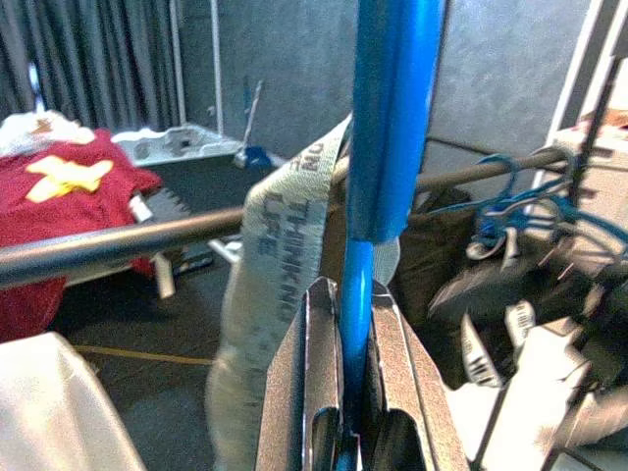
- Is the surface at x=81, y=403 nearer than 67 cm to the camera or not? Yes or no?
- Yes.
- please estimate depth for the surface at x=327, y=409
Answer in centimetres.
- 6 cm.
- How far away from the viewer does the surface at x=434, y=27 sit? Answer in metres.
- 0.06 m.
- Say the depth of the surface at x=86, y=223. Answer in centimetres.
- 93 cm.
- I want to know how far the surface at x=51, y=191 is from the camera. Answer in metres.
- 0.94 m.
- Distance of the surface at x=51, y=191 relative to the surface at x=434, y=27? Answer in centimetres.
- 109 cm.
